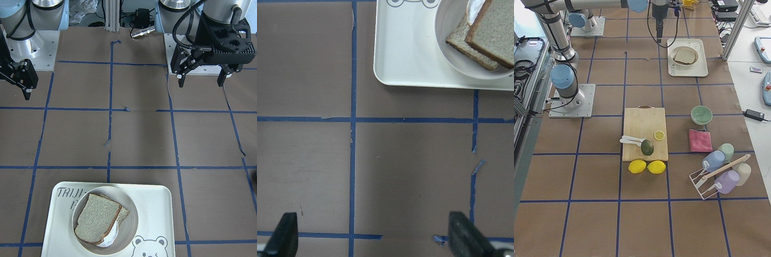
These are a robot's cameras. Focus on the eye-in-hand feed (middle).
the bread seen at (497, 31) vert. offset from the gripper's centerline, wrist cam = up 19.8 cm
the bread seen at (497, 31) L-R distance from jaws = right 24.4 cm
